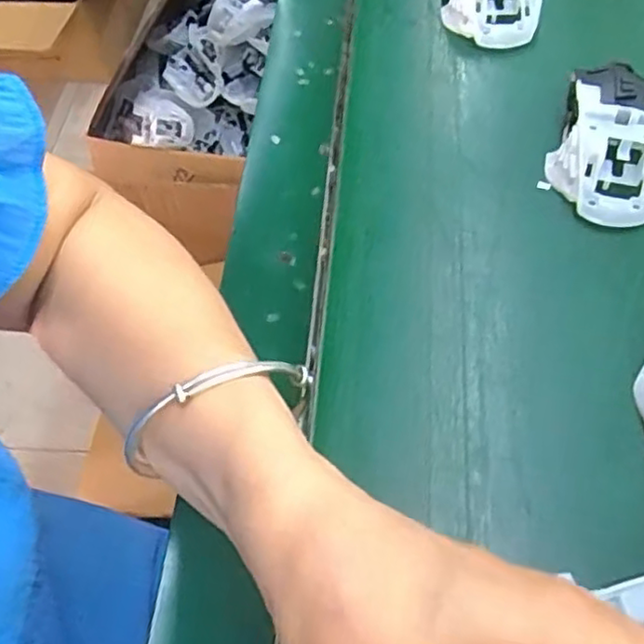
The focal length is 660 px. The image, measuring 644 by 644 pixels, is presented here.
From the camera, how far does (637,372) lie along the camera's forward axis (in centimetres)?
30.3

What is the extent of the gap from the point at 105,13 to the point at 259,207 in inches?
54.28

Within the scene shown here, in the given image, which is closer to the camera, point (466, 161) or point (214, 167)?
point (466, 161)

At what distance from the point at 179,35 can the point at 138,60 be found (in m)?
0.073

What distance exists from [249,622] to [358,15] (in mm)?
394

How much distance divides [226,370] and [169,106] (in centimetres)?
72.0

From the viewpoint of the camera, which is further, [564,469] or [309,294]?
[309,294]

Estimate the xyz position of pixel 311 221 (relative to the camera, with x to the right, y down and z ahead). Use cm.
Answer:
(-0.6, -5.7, 36.9)

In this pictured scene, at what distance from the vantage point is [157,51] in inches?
35.95

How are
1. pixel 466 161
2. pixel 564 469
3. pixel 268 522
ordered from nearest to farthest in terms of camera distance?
pixel 268 522, pixel 564 469, pixel 466 161

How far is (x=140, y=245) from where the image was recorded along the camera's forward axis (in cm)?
28.6

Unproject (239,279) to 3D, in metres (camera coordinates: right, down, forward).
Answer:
(-0.042, -0.023, 0.347)

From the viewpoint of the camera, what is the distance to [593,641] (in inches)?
6.02

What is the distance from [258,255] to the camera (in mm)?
356

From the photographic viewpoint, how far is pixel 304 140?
0.400m

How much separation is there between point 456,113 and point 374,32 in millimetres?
100

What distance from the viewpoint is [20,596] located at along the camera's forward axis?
24.2 centimetres

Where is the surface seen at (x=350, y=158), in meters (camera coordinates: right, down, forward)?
(0.018, -0.100, 0.396)

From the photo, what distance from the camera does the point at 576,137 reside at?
13.55 inches

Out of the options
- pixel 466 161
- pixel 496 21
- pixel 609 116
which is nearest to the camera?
pixel 609 116

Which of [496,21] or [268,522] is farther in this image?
[496,21]

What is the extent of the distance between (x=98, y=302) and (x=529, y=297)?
20.6 cm

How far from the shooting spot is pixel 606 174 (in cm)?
34.7
